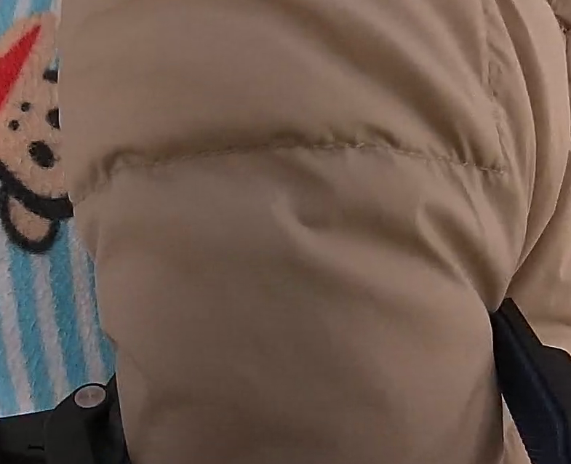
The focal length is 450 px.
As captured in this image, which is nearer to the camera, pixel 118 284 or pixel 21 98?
pixel 118 284

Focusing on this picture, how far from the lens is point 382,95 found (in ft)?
0.282

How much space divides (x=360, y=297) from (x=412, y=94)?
0.043 m

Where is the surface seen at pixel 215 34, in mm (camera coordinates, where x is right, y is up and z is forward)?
(-14, 38, 80)

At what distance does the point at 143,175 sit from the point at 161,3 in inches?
1.41

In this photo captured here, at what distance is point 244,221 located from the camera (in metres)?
0.079

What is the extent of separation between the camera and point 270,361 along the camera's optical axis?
77 millimetres

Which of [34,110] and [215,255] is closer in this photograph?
[215,255]

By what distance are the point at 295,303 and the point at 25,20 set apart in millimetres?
159

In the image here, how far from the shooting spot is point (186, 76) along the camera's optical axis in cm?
8.1

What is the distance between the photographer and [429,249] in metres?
0.087

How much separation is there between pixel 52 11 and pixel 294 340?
0.533 ft

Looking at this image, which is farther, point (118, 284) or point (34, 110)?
point (34, 110)

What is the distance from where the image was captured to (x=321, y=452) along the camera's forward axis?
0.253 feet

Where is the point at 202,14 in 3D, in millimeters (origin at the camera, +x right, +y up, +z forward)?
(-18, 42, 81)

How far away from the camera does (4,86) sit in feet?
0.466

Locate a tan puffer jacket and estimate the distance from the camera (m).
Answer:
(307,52), 0.082 m

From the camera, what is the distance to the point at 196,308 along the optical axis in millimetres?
79
